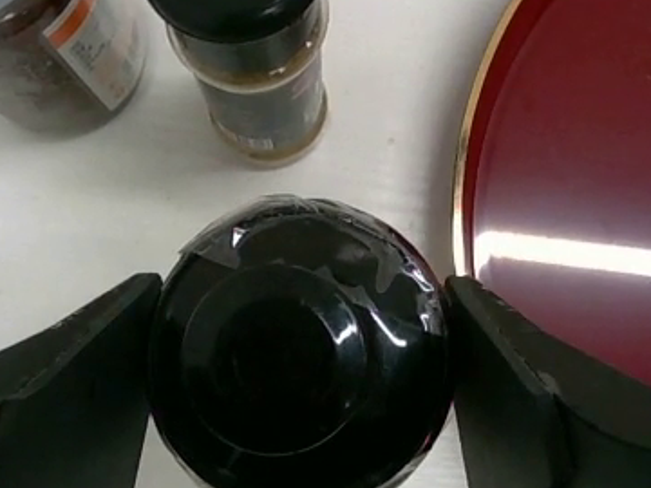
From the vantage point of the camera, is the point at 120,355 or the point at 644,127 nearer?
the point at 120,355

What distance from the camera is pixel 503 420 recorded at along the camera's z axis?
0.102 metres

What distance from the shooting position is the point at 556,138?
0.243 m

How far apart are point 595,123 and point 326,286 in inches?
6.67

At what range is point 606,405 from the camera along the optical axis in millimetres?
78

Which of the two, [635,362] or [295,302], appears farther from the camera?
[635,362]

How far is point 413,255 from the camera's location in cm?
13.0

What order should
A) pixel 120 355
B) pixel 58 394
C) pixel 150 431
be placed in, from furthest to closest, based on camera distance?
pixel 150 431, pixel 120 355, pixel 58 394

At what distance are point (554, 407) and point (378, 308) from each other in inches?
1.64

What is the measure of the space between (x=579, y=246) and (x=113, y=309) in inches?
6.60

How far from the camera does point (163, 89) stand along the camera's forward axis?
24.9cm

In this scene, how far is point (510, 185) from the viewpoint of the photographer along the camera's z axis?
0.786 feet

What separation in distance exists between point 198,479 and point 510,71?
184mm

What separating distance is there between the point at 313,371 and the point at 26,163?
6.93 inches

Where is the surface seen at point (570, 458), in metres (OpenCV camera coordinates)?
(0.026, 0.022, 0.074)

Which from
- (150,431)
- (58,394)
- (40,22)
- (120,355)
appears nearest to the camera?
(58,394)

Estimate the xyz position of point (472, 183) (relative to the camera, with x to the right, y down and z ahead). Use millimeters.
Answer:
(49, -20, 233)

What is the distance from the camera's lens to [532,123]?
24.3 centimetres

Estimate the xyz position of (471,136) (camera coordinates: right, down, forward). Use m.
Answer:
(0.046, -0.034, 0.221)

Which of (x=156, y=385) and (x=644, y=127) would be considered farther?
(x=644, y=127)

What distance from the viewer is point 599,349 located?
23.1cm

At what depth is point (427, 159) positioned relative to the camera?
245 millimetres

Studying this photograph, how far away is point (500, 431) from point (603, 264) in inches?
5.88
